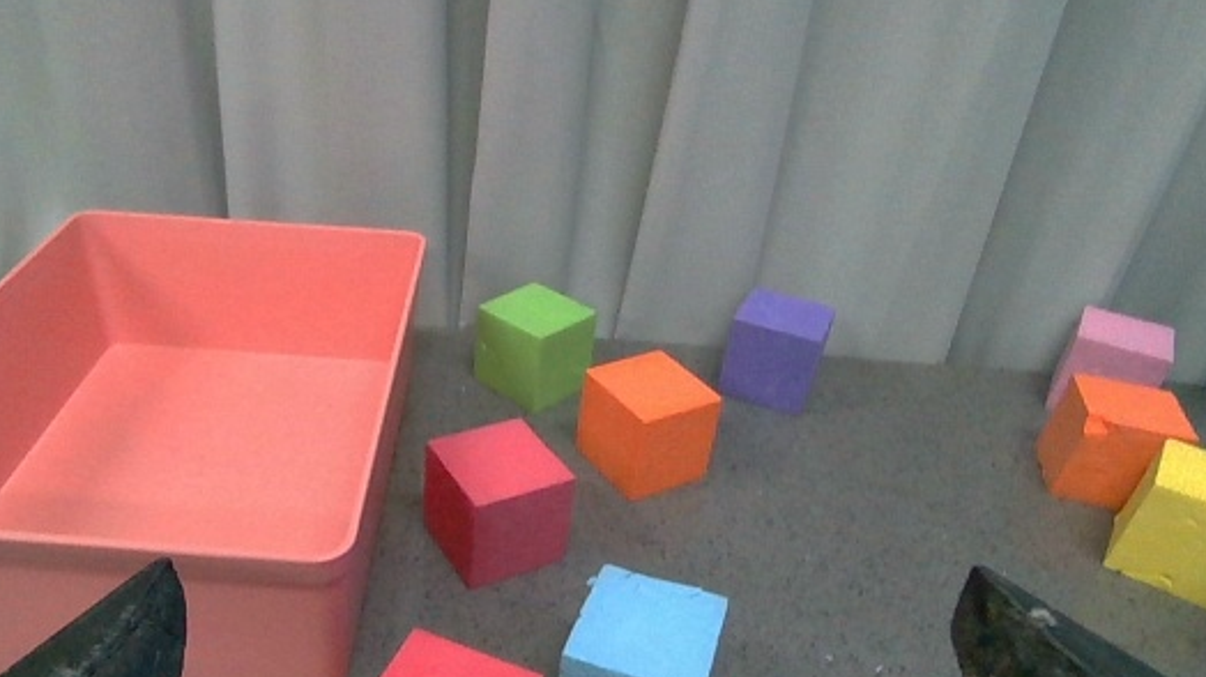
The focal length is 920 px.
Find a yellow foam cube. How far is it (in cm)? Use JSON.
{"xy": [1161, 546], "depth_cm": 51.5}
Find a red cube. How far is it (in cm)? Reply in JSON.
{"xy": [495, 489], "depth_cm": 47.0}
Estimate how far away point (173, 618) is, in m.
0.10
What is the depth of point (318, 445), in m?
0.59
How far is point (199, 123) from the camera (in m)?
0.69
